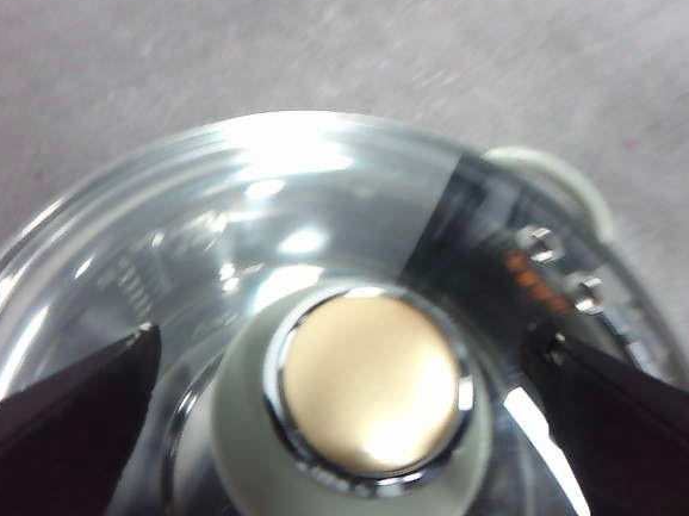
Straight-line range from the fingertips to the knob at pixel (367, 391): 15 millimetres.
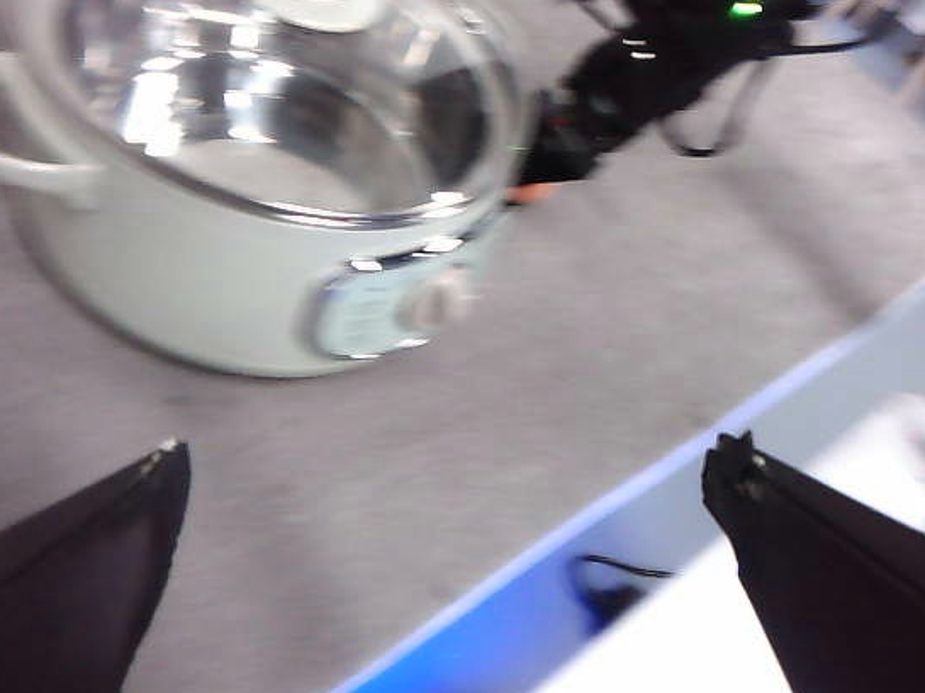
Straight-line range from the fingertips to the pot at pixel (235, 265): 208 millimetres.
